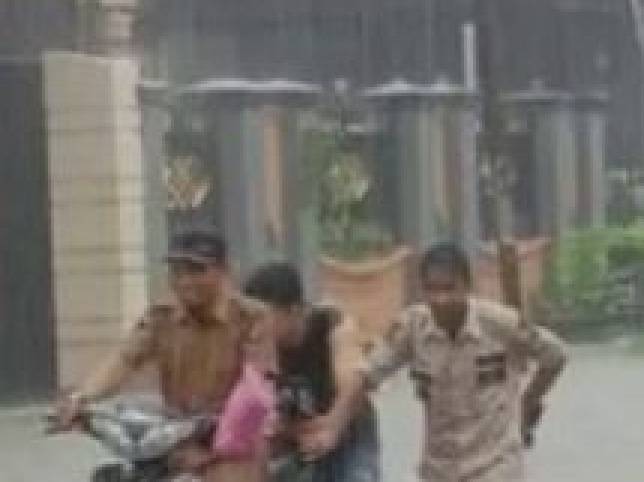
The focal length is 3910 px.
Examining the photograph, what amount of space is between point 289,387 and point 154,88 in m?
12.2

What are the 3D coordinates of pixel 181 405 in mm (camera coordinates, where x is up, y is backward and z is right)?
(-595, -14115, -508)

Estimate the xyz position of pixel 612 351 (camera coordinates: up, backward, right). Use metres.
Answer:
(-0.85, -30.21, 2.24)

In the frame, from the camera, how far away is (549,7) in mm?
39662

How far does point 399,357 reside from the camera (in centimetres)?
1498

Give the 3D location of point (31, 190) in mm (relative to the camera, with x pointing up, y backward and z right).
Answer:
(307, -23543, -1753)

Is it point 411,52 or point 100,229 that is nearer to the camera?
point 100,229

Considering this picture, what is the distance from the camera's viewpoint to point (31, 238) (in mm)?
23511

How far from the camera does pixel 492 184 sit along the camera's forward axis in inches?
1298

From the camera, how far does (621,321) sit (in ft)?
104

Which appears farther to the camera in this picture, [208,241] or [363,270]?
[363,270]

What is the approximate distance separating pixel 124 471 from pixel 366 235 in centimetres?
1750

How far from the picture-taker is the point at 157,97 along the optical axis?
26635mm

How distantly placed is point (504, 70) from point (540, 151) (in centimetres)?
450

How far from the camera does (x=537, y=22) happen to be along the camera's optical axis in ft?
132

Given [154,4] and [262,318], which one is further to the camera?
[154,4]

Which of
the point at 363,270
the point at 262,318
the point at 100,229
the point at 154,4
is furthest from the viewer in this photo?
the point at 154,4

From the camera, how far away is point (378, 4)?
3890cm

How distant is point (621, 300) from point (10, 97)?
947 cm

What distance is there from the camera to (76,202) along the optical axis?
23.6 meters

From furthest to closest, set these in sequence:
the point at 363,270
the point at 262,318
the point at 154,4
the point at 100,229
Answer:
the point at 154,4, the point at 363,270, the point at 100,229, the point at 262,318

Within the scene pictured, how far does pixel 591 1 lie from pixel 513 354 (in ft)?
81.7

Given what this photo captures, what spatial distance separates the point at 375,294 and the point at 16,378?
6362mm
